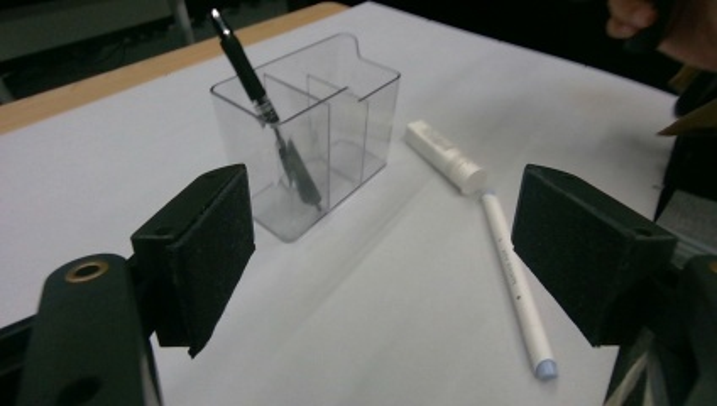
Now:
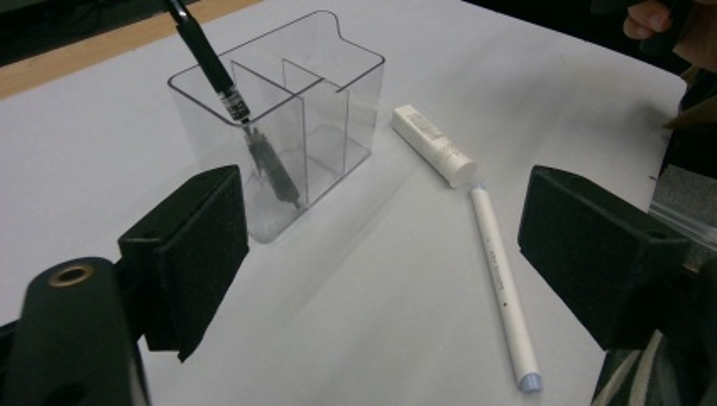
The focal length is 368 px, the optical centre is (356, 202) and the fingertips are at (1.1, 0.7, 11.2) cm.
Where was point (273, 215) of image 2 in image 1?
[297, 217]
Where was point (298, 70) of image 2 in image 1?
[322, 83]
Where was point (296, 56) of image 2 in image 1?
[320, 73]
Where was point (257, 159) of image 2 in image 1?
[286, 164]
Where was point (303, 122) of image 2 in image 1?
[328, 130]
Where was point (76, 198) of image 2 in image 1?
[113, 203]
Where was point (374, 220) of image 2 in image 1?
[391, 224]
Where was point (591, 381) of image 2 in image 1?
[606, 370]
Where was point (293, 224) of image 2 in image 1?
[315, 225]
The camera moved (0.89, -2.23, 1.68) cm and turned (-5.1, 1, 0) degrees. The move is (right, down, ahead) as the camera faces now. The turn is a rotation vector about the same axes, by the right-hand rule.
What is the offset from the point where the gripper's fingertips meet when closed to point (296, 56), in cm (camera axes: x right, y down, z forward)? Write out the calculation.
In image 1: (320, 73)
Lens distortion: small
Without the rotation = (320, 73) rotated by (5.1, -1, 0) degrees = (312, 35)
Shift in y = 35 − 56 = -21 px
Pixels from centre = 35 − 202 = -167 px
Depth = (focal length × move down − pixels from centre × move ahead) ÷ shift = (368 × (-2.23) − (-167) × 1.68) ÷ (-21) = (-820.64 − (-280.56)) ÷ (-21) = -540.08 ÷ (-21) = 25.7 cm
Right of the camera = (x − centre x) × depth ÷ focal length = (296 − 356) × 25.7 ÷ 368 = -4.2 cm
Down from the camera = (y − centre y) × depth ÷ focal length = (56 − 202) × 25.7 ÷ 368 = -10.2 cm
From the fingertips = (right, down, depth) − fingertips = (-4.2, -10.2, 25.7) − (1.1, 0.7, 11.2) = (-5.3, -10.9, 14.5) cm
Between the fingers? no
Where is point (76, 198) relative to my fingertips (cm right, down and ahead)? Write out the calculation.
In image 1: (113, 203)
Lens distortion: small
Without the rotation = (113, 203) rotated by (5.1, -1, 0) degrees = (103, 170)
Shift in y = 170 − 198 = -28 px
Pixels from centre = 170 − 202 = -32 px
Depth = (focal length × move down − pixels from centre × move ahead) ÷ shift = (368 × (-2.23) − (-32) × 1.68) ÷ (-28) = (-820.64 − (-53.76)) ÷ (-28) = -766.88 ÷ (-28) = 27.4 cm
Right of the camera ≈ -21.1 cm
Down from the camera ≈ -0.3 cm
From the fingertips = (right, down, depth) − fingertips = (-21.1, -0.3, 27.4) − (1.1, 0.7, 11.2) = (-22.2, -1.0, 16.2) cm
Between the fingers? no
